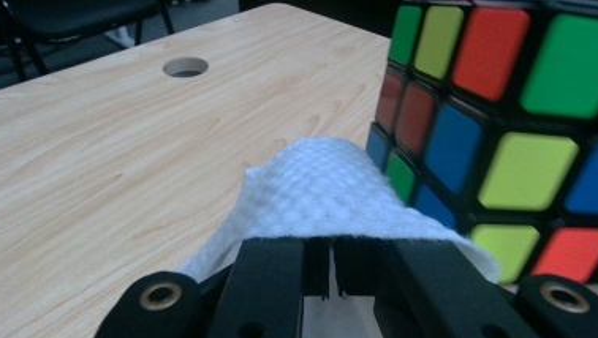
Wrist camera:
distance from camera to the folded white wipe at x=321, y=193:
8.4 centimeters
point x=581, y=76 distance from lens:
5.4 centimeters
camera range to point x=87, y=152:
26.9 centimeters
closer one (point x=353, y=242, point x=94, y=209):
Point x=353, y=242
